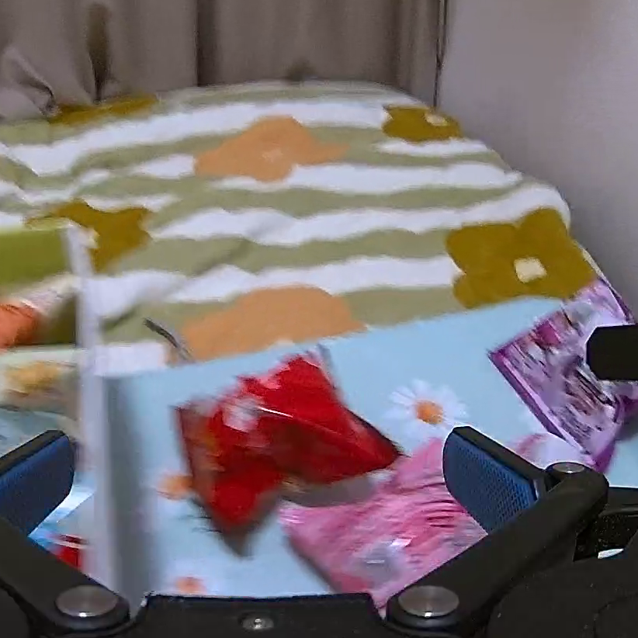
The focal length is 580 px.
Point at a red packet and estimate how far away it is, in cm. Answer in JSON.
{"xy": [276, 448], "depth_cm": 31.2}
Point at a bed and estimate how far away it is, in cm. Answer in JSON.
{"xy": [346, 199], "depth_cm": 96.1}
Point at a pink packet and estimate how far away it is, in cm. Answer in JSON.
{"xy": [385, 525], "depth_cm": 27.3}
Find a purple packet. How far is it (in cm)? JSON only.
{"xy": [571, 378], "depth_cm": 37.2}
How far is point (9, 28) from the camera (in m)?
1.138
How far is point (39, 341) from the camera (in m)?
0.349
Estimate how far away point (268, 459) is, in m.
0.315
